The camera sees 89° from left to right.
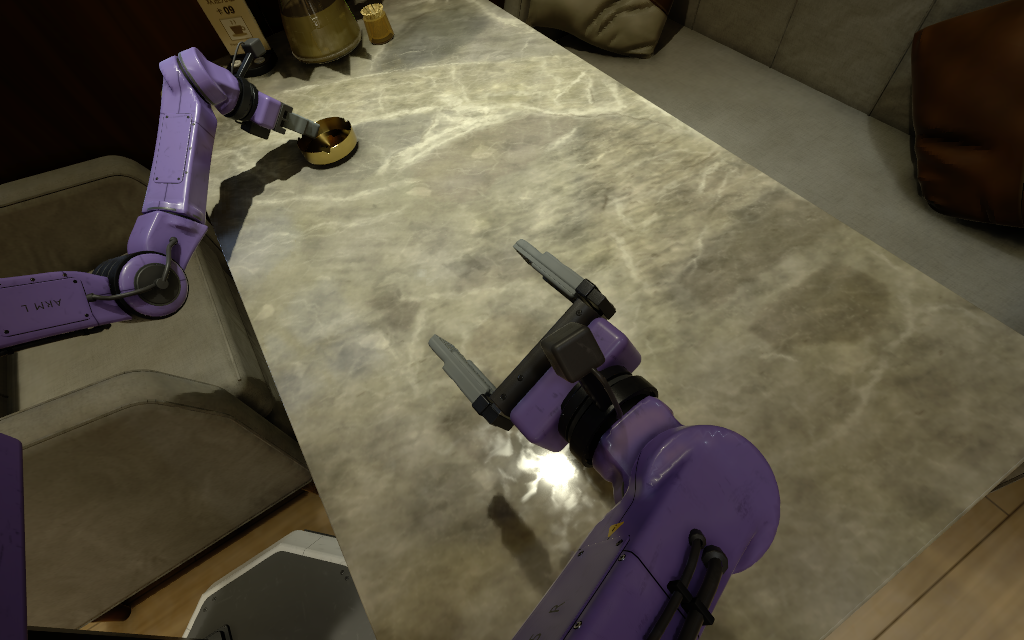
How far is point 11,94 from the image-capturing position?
1.129 meters

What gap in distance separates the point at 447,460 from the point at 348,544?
0.137 meters

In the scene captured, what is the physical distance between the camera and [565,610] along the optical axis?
0.224m

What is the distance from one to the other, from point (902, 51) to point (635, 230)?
0.864 meters

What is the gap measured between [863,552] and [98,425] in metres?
1.061

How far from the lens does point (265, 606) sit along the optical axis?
102.0cm

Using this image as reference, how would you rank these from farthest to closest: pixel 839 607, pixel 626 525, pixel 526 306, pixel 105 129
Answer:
pixel 105 129 → pixel 526 306 → pixel 839 607 → pixel 626 525

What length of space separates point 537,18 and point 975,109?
107.8 cm

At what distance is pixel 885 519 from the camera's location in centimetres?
50.1

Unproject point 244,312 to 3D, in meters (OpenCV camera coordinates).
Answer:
(-0.767, -0.021, 1.484)

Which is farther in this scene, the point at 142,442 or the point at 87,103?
the point at 87,103

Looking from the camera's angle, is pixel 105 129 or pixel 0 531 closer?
pixel 0 531

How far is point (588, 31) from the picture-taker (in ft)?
4.791

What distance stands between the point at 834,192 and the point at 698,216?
55.1cm

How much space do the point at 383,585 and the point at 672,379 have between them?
392 millimetres

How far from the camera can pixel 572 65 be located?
101.4cm

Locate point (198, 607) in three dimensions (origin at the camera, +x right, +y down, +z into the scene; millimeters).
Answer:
(-629, 577, 1039)

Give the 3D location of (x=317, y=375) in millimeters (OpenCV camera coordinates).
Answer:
(-262, 75, 698)

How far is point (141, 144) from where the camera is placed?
4.341 ft

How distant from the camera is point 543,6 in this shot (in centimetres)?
146.6

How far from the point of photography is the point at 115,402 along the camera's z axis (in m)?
0.842

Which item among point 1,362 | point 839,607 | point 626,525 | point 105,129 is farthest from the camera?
point 105,129

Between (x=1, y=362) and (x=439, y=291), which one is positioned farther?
(x=1, y=362)
